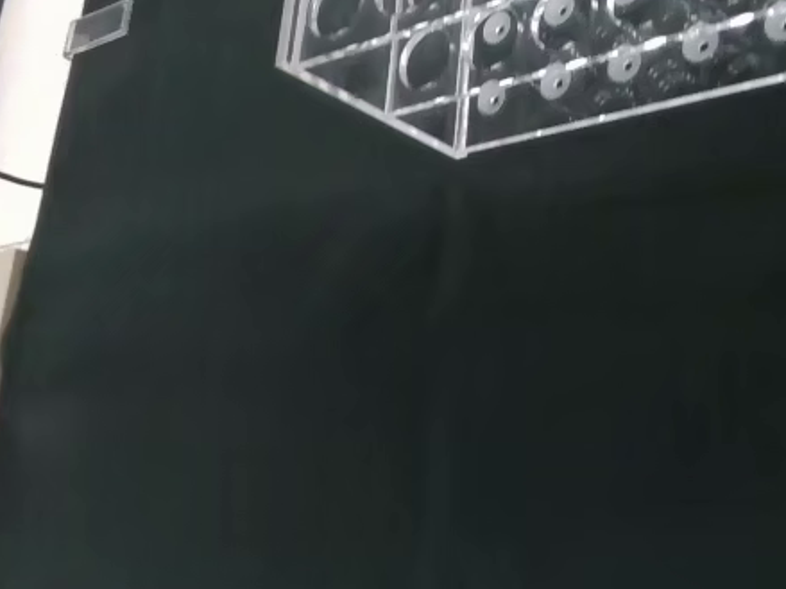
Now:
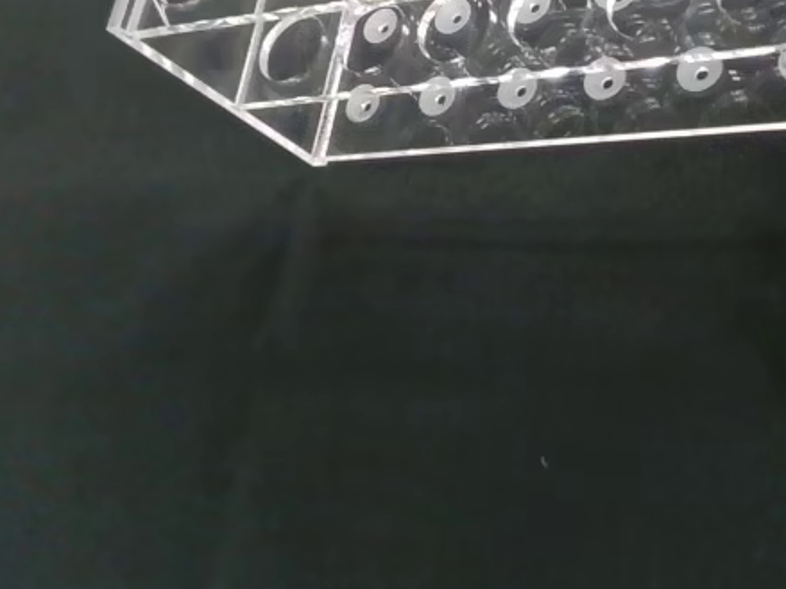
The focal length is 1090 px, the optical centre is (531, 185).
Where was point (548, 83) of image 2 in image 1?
[651, 54]
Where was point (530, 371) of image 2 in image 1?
[671, 306]
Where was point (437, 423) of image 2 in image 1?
[596, 362]
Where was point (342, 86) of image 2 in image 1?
[472, 84]
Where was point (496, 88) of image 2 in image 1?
[606, 65]
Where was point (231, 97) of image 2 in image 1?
[381, 107]
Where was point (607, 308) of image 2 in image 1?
[731, 243]
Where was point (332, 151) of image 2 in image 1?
[470, 142]
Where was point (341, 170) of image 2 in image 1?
[479, 159]
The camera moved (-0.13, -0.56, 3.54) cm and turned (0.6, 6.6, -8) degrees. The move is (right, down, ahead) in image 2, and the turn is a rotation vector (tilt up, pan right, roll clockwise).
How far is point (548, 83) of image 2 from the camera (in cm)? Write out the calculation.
In image 1: (651, 54)
Lens distortion: small
Without the rotation = (651, 54) rotated by (-0.6, -6.6, 8) degrees = (541, 76)
Shift in x = 541 - 548 = -7 px, too small to triangulate
Estimated depth: about 27.2 cm
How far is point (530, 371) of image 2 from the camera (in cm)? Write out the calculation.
In image 1: (671, 306)
Lens distortion: small
Without the rotation = (671, 306) rotated by (-0.6, -6.6, 8) degrees = (526, 326)
Shift in y = 326 - 371 = -45 px
Pixels from centre = 326 - 185 = 141 px
Depth = (focal length * move down - pixels from centre * move ahead) / shift = (1090 * (-0.56) - 141 * 3.54) / (-45) = (-610.4 - 499.14) / (-45) = -1109.54 / (-45) = 24.7 cm
